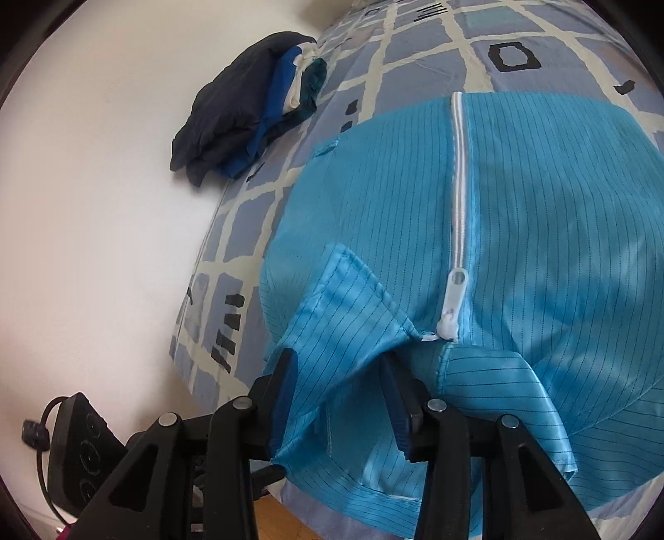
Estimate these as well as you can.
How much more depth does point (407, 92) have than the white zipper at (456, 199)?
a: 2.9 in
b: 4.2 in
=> b
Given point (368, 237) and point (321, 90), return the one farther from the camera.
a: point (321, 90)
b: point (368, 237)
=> a
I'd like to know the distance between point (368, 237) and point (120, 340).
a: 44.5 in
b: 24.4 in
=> b
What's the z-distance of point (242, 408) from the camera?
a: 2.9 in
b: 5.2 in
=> a
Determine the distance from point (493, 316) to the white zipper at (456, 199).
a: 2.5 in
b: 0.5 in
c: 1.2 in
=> a
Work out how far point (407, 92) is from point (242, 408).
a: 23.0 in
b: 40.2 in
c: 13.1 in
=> c
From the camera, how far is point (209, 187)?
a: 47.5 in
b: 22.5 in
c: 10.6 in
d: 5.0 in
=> b
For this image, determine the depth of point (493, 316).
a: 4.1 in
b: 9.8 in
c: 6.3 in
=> a
